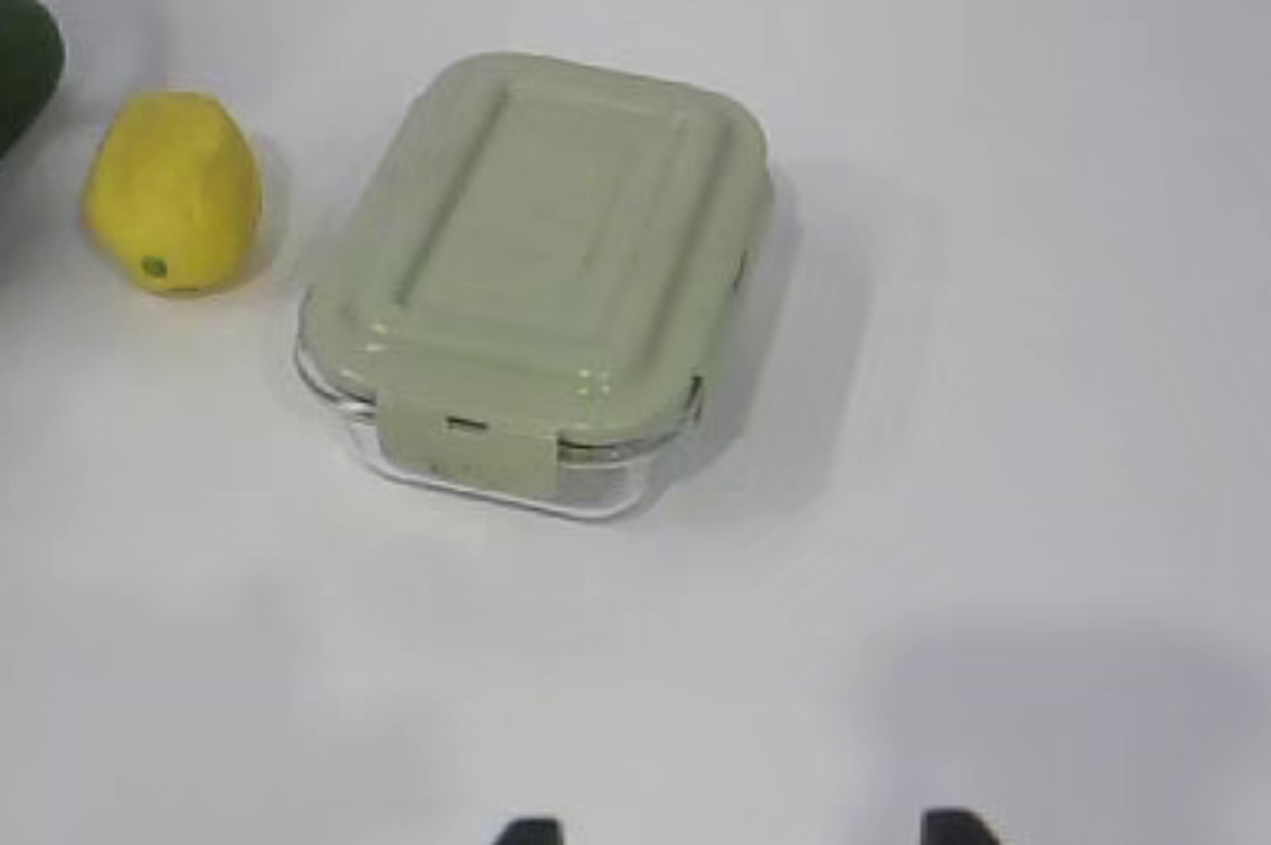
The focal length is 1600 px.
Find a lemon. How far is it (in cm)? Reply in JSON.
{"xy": [171, 204], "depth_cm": 44.9}
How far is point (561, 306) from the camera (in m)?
0.41
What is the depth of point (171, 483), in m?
0.43
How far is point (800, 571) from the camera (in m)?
0.43
